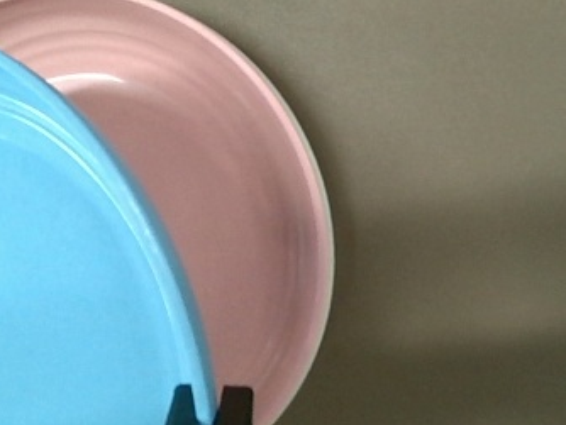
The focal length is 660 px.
Question: What distance separates the surface at (204, 61) from the camera? A rough figure will do.
Answer: 239 millimeters

Question: What is the depth value of the surface at (258, 234)? A rough figure will do.
Answer: 251 millimeters

Question: Looking at this photo, is the surface at (443, 239) or the surface at (194, 312) farther from where the picture was taken?
Answer: the surface at (443, 239)

Question: What's the depth to the surface at (75, 146)? A rough figure will do.
Answer: 149 millimeters

